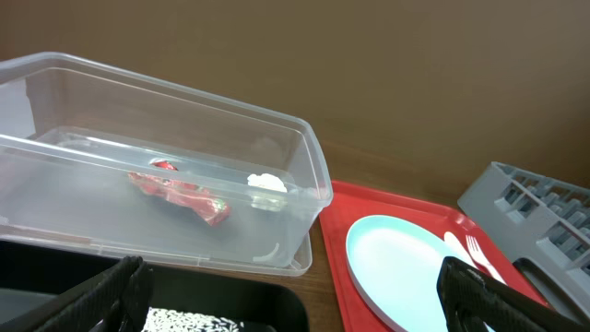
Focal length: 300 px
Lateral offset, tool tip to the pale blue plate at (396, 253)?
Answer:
Taken left-right from the claw, the pale blue plate at (396, 253) is located 132 millimeters right.
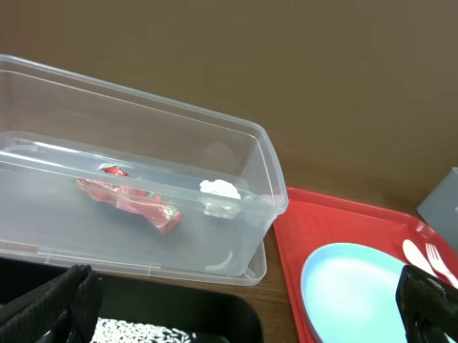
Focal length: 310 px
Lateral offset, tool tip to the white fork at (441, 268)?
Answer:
Taken left-right from the claw, the white fork at (441, 268) is located 269 millimeters right.
